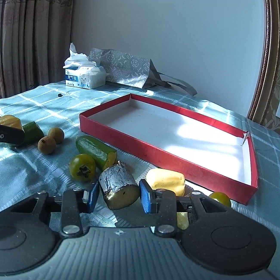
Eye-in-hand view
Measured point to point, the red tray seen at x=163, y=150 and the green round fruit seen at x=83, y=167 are 4.2 in apart.
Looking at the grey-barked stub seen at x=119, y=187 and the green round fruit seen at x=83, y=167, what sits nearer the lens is the grey-barked stub.
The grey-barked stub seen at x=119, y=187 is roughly 1.1 in across.
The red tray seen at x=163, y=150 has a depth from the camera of 8.2 in.
